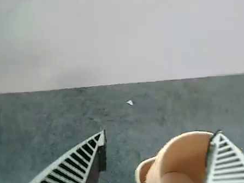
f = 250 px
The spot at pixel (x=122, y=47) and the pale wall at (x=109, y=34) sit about 0.035 m from each other.
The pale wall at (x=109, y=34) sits 0.399 m from the camera.
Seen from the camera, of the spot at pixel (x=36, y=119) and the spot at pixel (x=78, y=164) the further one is the spot at pixel (x=36, y=119).
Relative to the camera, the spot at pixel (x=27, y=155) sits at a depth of 0.398 m.
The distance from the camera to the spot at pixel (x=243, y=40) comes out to 0.438 m.
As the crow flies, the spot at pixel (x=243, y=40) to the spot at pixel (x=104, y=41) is 0.242 m.
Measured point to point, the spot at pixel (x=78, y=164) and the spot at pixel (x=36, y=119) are 0.363 m apart.
